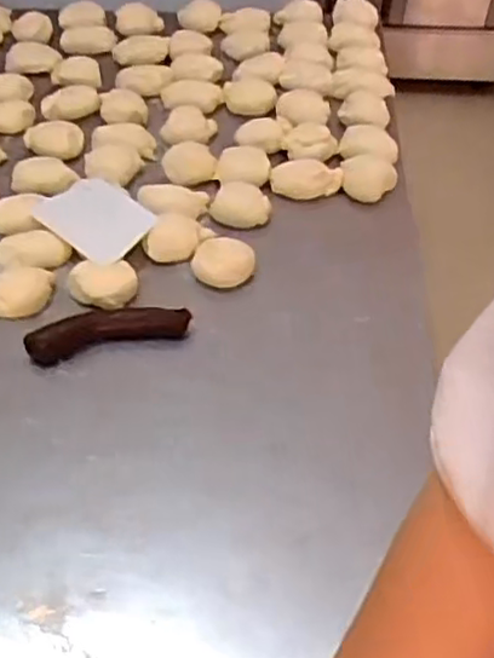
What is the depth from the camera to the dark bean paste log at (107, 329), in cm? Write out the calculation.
Edge pixels: (25, 347), (191, 313)
Real span parallel to the image plane ≈ 16.8 cm
Span in pixels = √((191 − 25)² + (347 − 313)²) = 169 px
Focal length ≈ 780 px
Distance from the camera = focal length × real span / span in pixels = 780 × 16.8 / 169 = 77.5 cm
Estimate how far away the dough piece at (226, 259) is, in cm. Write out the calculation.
Edge pixels: (189, 263), (256, 263)
Real span parallel to the image plane ≈ 7.0 cm
Span in pixels = 256 − 189 = 67 px
Distance from the camera = focal length × real span / span in pixels = 780 × 7.0 / 67 = 81.5 cm
